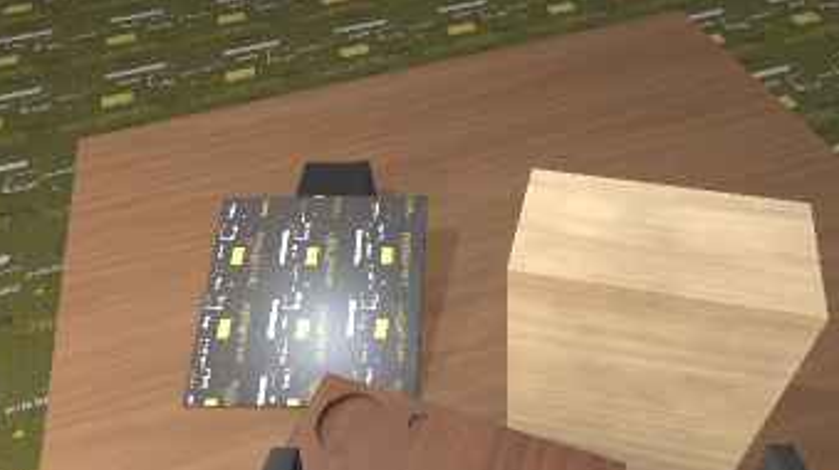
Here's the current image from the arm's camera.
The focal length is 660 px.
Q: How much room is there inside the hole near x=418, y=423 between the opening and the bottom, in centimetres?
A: 0.5 cm.
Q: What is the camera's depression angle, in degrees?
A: 47 deg.
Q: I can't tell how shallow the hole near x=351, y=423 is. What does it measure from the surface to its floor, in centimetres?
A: 0.8 cm.
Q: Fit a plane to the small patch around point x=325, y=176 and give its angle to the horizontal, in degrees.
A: 0 deg.
